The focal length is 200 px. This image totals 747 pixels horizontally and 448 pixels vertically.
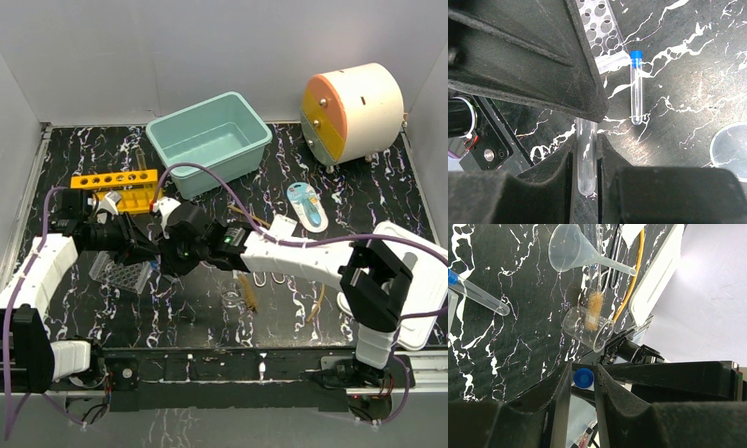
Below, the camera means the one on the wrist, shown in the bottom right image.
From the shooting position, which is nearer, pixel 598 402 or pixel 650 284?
pixel 598 402

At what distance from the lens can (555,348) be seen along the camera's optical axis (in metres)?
0.35

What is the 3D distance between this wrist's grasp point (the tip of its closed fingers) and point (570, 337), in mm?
235

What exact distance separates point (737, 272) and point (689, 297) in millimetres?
159

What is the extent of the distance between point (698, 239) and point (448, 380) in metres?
0.80

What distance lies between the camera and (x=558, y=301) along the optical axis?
0.30 m

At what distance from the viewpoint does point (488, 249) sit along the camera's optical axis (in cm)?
17.7

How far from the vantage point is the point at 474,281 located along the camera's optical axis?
17.9 centimetres

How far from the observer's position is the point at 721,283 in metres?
0.71

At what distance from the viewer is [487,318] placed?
0.21 meters

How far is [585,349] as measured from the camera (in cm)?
46.4

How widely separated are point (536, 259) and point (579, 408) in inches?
19.85

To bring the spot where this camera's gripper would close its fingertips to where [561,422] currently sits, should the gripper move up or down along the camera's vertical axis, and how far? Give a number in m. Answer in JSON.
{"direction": "down", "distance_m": 0.022}

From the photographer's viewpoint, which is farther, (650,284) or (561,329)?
(650,284)

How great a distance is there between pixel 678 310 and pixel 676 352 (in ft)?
0.60

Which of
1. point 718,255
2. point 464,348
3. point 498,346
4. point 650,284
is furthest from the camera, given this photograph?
point 718,255

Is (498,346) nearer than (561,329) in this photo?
Yes

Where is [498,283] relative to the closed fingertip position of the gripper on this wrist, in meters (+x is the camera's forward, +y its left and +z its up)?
(0.051, 0.090, 0.073)

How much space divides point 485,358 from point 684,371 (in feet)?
0.70

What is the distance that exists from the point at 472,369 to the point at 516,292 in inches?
4.02

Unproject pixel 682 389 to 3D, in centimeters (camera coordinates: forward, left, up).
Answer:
(14.3, -5.9, -3.7)

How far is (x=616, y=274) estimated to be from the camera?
1.360ft

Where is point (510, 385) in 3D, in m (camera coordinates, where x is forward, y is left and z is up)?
(0.294, 0.131, -0.075)

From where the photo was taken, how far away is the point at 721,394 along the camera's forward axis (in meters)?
0.13

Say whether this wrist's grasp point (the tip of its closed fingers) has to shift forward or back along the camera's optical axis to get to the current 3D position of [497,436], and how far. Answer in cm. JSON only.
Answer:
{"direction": "back", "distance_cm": 11.5}

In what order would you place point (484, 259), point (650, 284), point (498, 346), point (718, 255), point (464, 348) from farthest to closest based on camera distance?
point (718, 255)
point (650, 284)
point (498, 346)
point (464, 348)
point (484, 259)

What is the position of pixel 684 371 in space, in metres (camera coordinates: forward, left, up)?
(0.147, -0.062, -0.026)
